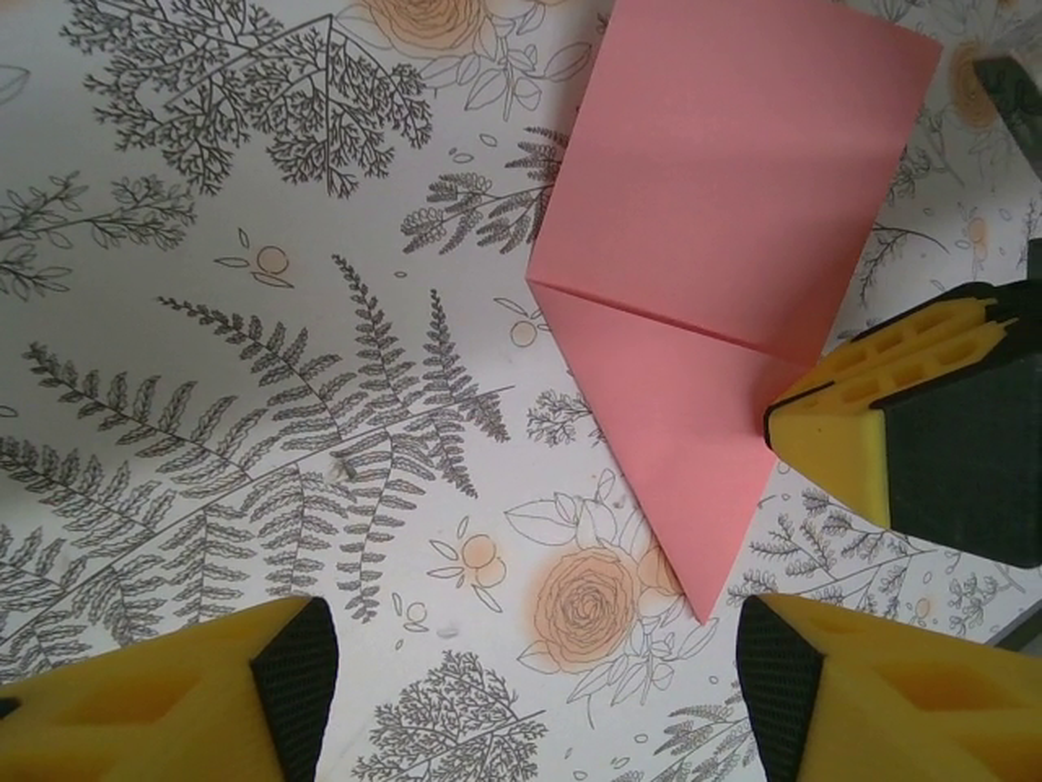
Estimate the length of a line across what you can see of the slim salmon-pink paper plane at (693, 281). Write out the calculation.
Real span ≈ 9.5 cm
Endpoints: (546, 223), (826, 333)
Span in pixels = √((826 − 546)² + (333 − 223)²) = 301 px
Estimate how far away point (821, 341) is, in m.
0.200
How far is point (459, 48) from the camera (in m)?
0.184
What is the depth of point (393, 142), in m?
0.176
